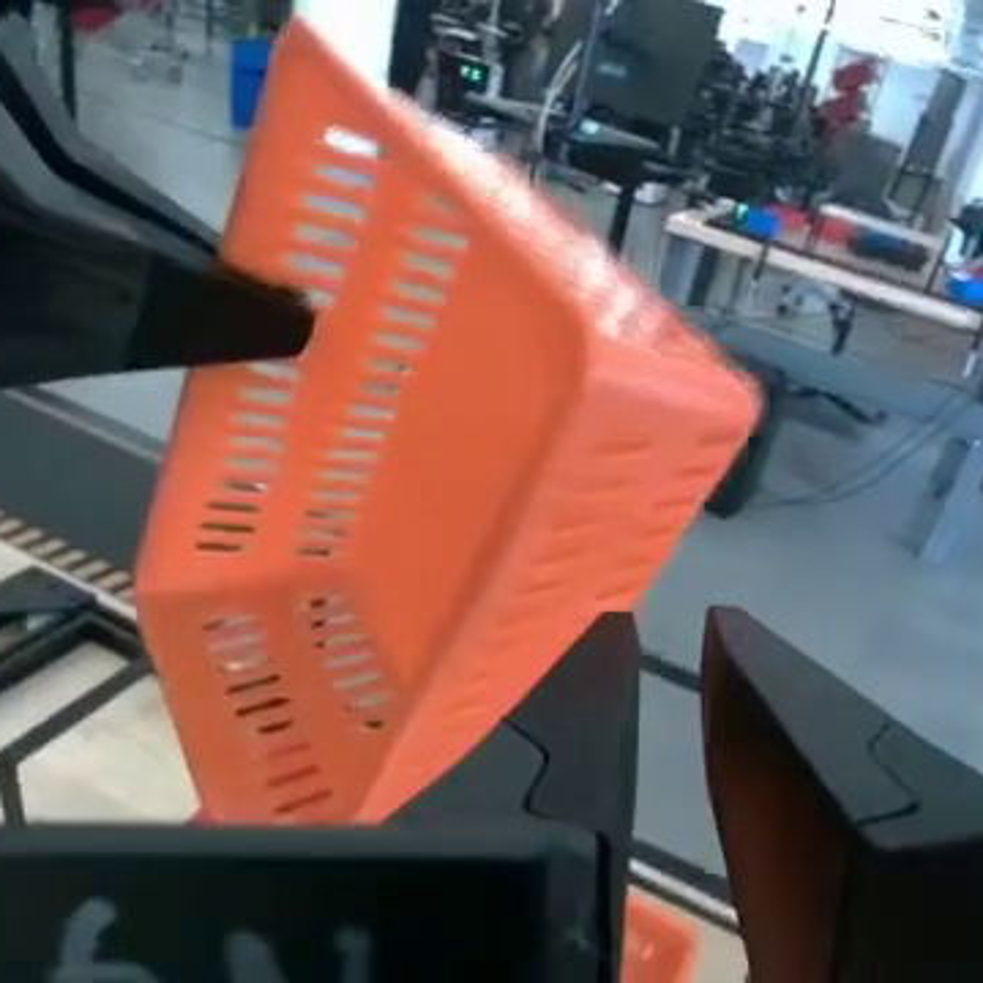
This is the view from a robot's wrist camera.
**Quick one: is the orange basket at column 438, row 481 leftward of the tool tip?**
yep

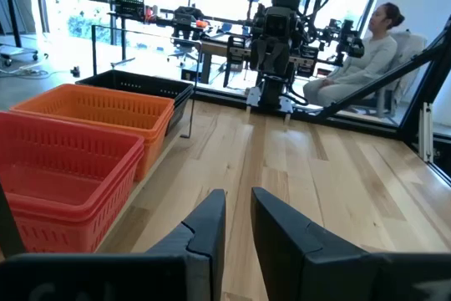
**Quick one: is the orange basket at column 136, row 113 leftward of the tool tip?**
yep

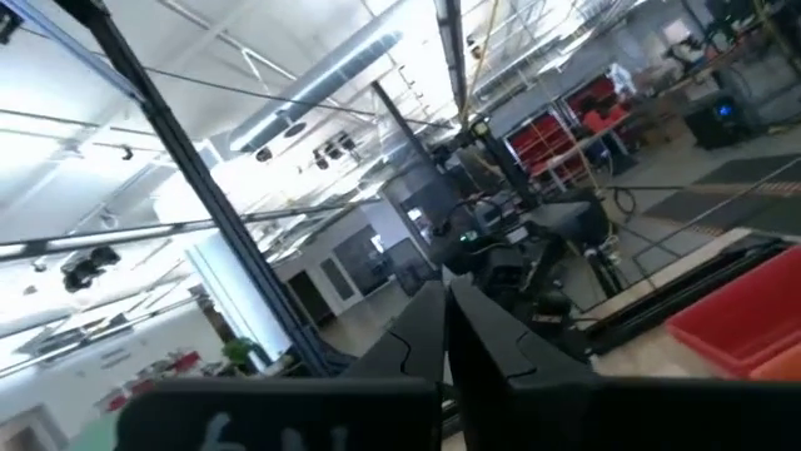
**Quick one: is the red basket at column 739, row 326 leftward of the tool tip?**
nope

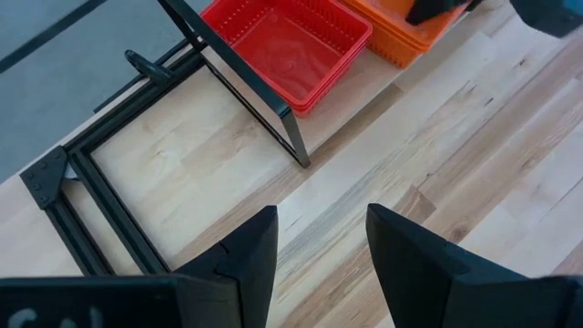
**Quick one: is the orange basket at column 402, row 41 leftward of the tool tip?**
nope

